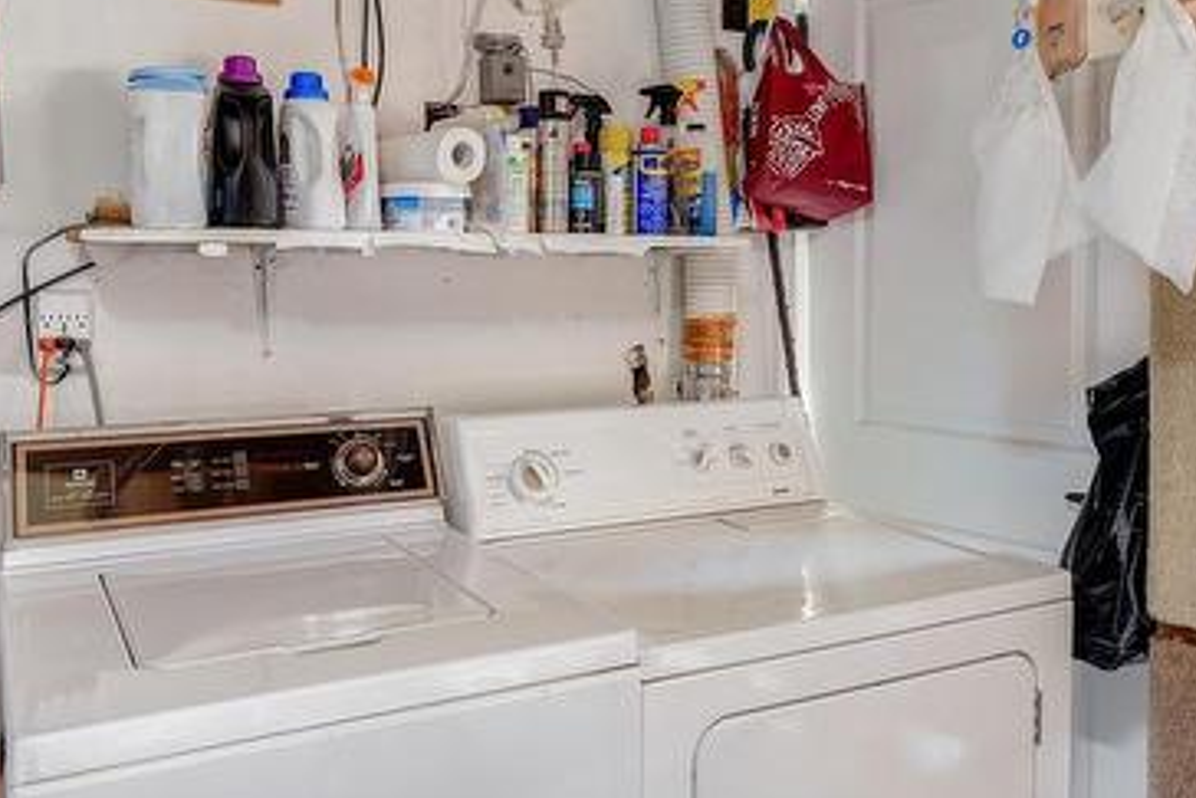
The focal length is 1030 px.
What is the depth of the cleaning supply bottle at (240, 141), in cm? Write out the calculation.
Opposite edges: (245, 54), (243, 228)
Actual size ≈ 29.2 cm
Size in the image = √((245 - 243)² + (228 - 54)²) = 174 px
Distance = focal length × actual size / size in the image = 1030 × 29.2 / 174 = 172.9 cm
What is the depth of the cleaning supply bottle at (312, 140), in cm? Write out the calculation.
Opposite edges: (305, 69), (314, 230)
Actual size ≈ 27.7 cm
Size in the image = √((314 - 305)² + (230 - 69)²) = 161 px
Distance = focal length × actual size / size in the image = 1030 × 27.7 / 161 = 177.2 cm
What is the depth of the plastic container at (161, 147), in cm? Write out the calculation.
Opposite edges: (167, 65), (167, 229)
Actual size ≈ 26.8 cm
Size in the image = 229 - 65 = 164 px
Distance = focal length × actual size / size in the image = 1030 × 26.8 / 164 = 168.3 cm
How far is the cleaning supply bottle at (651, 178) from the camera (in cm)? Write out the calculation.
Opposite edges: (650, 122), (652, 234)
Actual size ≈ 23.3 cm
Size in the image = √((652 - 650)² + (234 - 122)²) = 112 px
Distance = focal length × actual size / size in the image = 1030 × 23.3 / 112 = 214.3 cm
